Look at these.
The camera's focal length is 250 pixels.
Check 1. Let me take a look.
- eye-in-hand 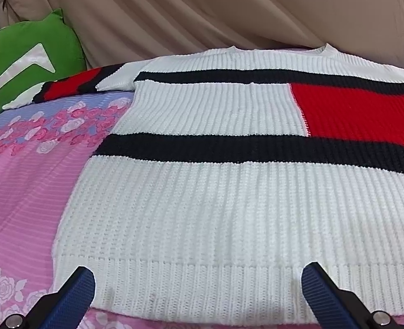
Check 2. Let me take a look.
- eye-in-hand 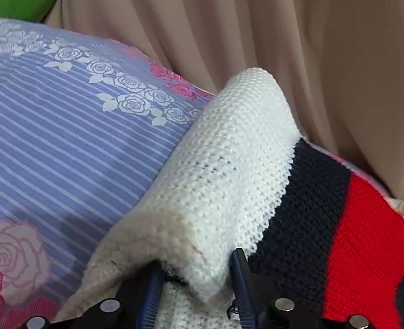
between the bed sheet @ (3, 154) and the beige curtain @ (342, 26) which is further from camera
beige curtain
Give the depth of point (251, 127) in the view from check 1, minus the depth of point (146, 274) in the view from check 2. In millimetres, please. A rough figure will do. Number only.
161
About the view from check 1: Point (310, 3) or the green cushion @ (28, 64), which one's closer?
point (310, 3)
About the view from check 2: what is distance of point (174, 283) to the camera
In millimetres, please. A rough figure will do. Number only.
97
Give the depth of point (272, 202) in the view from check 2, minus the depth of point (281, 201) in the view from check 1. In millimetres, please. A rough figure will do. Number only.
-31
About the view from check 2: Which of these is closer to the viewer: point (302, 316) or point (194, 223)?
point (302, 316)
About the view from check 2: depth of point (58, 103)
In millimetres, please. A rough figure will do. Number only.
170
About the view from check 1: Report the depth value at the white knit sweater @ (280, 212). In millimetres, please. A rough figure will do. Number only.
165
